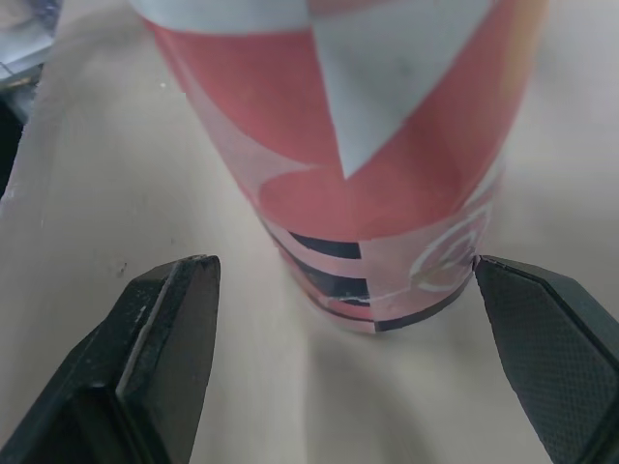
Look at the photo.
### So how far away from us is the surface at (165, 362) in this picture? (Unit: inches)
2.4 inches

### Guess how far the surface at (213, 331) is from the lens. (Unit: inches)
3.6 inches

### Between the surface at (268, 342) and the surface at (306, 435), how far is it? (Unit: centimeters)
2.8 centimeters

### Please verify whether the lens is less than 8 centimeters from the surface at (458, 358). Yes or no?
no

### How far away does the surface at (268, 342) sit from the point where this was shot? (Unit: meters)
0.117 meters

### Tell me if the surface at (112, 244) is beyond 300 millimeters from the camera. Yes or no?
no

